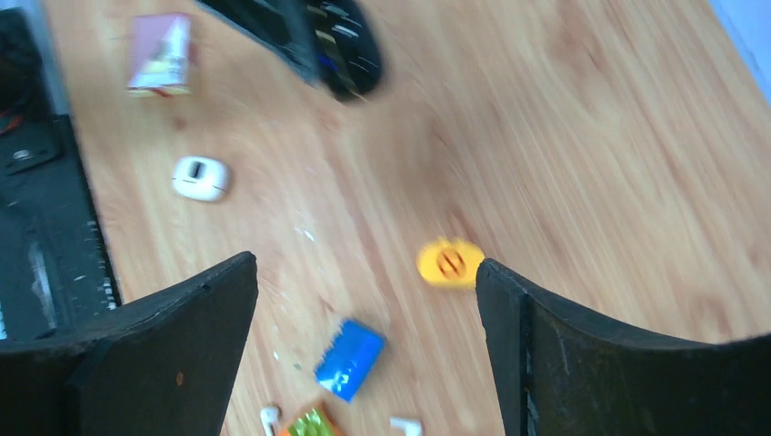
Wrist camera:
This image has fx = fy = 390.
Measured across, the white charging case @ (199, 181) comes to 0.06 m.
